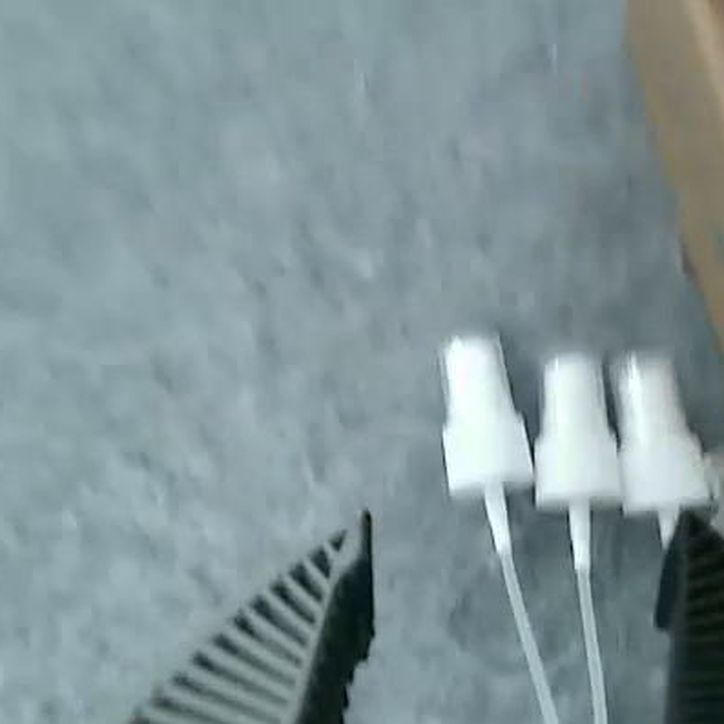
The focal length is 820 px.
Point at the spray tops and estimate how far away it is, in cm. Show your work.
Position in the image: (577, 434)
Edges: (577, 352), (577, 507)
Size in the image = 507 - 352 = 155 px
Real size: about 3.9 cm
Depth = focal length * real size / size in the image = 820 * 3.9 / 155 = 20.6 cm
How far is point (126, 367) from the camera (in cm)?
22.3
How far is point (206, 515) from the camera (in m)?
0.216
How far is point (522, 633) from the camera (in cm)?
20.6
